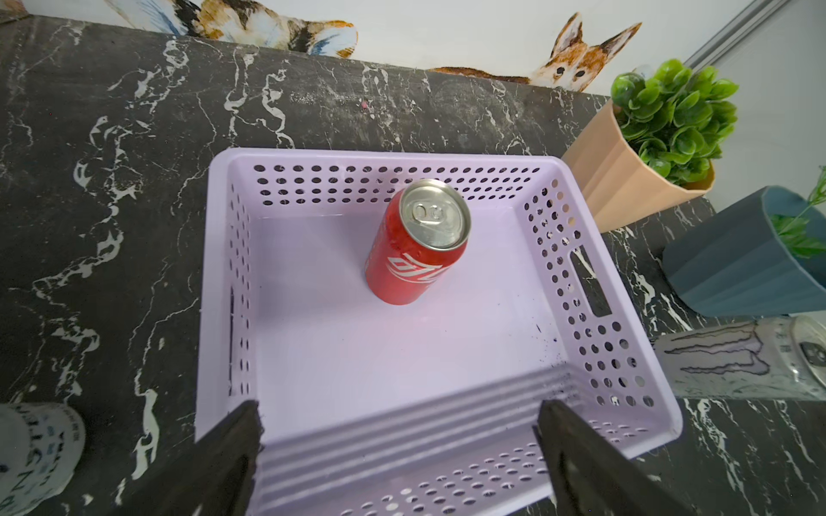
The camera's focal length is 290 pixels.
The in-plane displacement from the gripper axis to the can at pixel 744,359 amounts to 0.289 m right and 0.098 m down.
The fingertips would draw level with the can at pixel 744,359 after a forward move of 0.117 m.
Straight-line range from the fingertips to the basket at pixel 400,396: 0.177 m.
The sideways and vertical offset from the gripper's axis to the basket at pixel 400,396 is 0.004 m left and 0.136 m down.
